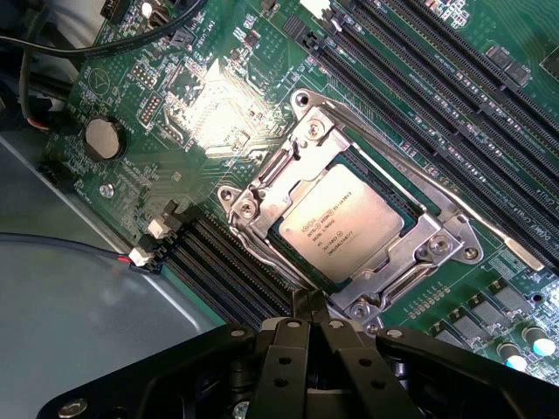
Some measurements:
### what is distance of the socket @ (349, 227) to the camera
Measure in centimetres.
14.4

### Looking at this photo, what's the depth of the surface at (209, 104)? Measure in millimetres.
155

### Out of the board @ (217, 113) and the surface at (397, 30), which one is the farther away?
board @ (217, 113)

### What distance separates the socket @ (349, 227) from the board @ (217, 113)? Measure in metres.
0.077

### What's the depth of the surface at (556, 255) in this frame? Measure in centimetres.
13.1

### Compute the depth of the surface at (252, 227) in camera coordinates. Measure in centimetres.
15.9

